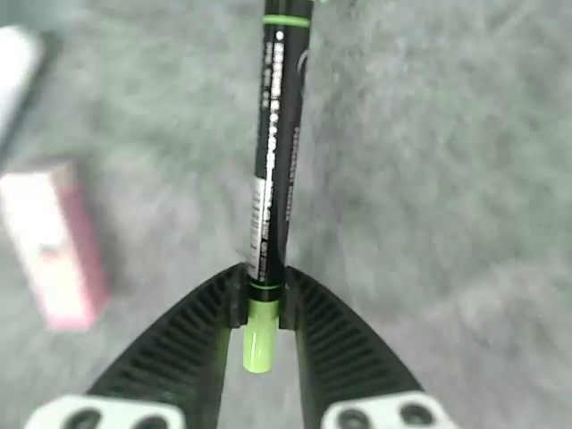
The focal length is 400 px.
What is the depth value of the green-tipped black marker at 273,162 in metres? Answer: Around 0.105 m.
Camera-to-spot at 507,360 range in metres? Answer: I'd estimate 0.180 m.
The green-tipped black marker at 273,162 and the spot at 404,186: distance in metres? Answer: 0.059 m or so.
Are the camera and the spot at 404,186 separated by more than 0.088 m? Answer: yes
Order the spot at 481,314 and the spot at 248,296 by distance to the camera: which is closest? Answer: the spot at 248,296
Find the distance between the spot at 387,226 and the camera. (in metres) Answer: 0.150 m, roughly.
Tell me the distance from the viewpoint to the spot at 550,275. (in metres) Answer: It's roughly 0.160 m from the lens.
